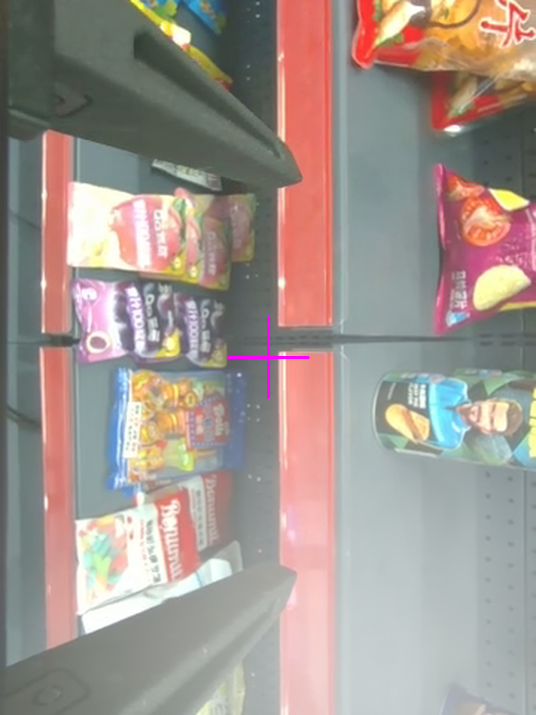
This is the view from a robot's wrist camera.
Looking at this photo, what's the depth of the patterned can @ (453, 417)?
352 millimetres.

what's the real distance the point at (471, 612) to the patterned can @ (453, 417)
351 millimetres.

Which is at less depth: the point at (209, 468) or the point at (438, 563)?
The point at (438, 563).

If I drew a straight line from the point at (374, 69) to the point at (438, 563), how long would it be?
465 millimetres.

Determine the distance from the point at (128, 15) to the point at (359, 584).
387 millimetres.

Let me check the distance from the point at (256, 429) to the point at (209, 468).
102 millimetres.

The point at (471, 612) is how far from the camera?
572 millimetres.

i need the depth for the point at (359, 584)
374 millimetres.

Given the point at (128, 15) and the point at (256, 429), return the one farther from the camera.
The point at (256, 429).

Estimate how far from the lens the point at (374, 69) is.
386 millimetres.

